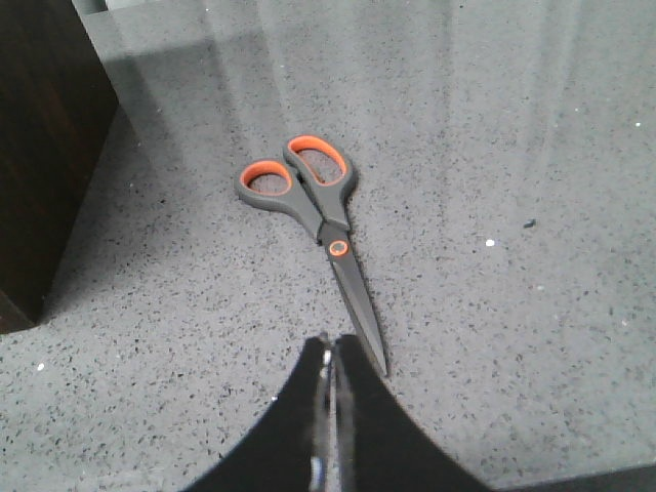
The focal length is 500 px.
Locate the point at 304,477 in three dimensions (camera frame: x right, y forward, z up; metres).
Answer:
(-0.003, 0.064, -0.031)

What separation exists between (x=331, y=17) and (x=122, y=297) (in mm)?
388

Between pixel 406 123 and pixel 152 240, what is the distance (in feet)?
0.666

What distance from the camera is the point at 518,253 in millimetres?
278

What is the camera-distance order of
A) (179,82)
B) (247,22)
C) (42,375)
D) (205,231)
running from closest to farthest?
(42,375) < (205,231) < (179,82) < (247,22)

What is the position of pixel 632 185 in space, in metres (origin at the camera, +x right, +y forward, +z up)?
(0.180, 0.302, 0.030)

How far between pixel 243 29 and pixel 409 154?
30.4 centimetres

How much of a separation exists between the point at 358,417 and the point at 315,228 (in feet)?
0.744

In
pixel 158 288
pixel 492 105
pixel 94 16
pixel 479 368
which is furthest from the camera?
pixel 94 16

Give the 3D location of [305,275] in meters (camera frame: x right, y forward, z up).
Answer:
(-0.015, 0.289, -0.023)

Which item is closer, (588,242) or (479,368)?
(479,368)

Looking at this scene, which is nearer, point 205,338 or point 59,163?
point 205,338

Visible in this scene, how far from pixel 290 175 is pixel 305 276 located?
8.2cm

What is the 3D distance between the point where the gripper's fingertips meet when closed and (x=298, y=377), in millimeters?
27

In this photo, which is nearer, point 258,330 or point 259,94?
point 258,330

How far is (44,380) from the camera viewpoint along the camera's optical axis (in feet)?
0.866

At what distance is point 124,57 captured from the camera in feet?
1.786

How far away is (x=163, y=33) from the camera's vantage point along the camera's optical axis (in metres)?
0.579

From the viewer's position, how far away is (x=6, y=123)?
0.290m

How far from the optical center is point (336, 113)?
0.407 meters

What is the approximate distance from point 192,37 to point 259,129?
0.226 meters

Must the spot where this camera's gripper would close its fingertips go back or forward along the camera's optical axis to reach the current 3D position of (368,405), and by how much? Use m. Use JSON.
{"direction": "back", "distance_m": 0.035}

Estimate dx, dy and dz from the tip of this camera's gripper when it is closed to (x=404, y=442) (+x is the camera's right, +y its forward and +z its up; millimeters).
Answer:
(10, -45, 2)

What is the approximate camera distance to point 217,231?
1.072 ft

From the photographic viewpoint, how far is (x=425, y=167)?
0.342 m

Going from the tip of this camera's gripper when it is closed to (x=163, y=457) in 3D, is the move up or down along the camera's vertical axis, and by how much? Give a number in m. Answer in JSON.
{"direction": "down", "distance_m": 0.067}

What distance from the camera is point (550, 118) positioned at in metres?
0.360
